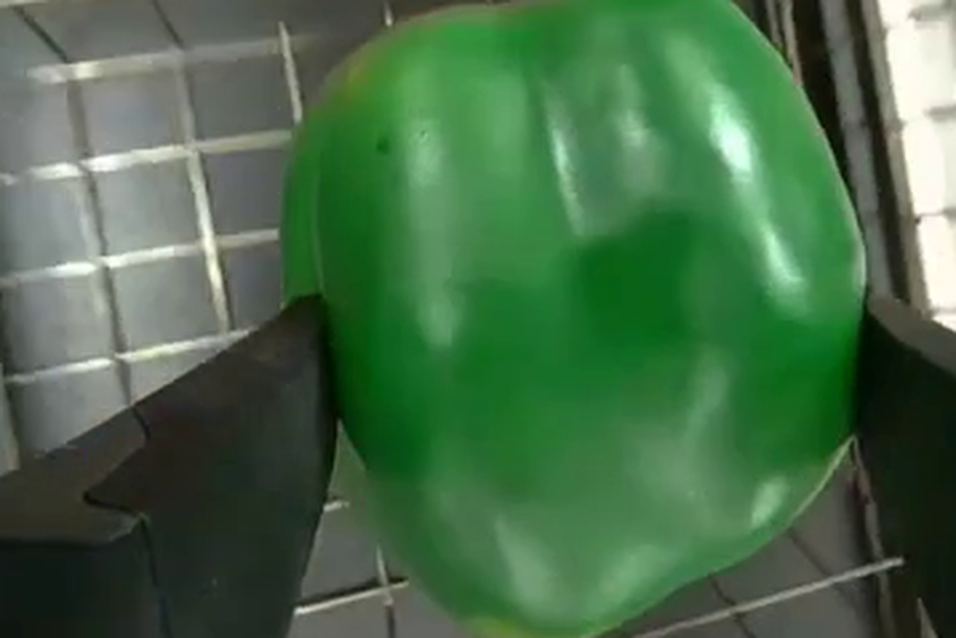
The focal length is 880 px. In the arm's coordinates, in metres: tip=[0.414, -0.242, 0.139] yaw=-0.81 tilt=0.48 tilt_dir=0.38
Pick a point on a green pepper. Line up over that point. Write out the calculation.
Green pepper: at (578, 281)
Where the gripper would land: (616, 345)
Offset right in the image: about -0.009 m
Offset up in the image: about 0.008 m
Image right, in the arm's axes = (cos(yaw), sin(yaw)) = (cos(-0.81), sin(-0.81)) = (0.689, -0.724)
Image up, in the arm's axes = (-sin(yaw), cos(yaw)) = (0.724, 0.689)
Move = offset right * image right + offset up * image up = -0.009 * (0.689, -0.724) + 0.008 * (0.724, 0.689) = (0.000, 0.012) m
Target = tip + move = (0.414, -0.242) + (0.000, 0.012) = (0.414, -0.230) m
Distance to move = sqrt(0.000^2 + 0.012^2) = 0.012 m
Lined up before the move (within 0.02 m)? 0.012 < 0.02, so yes
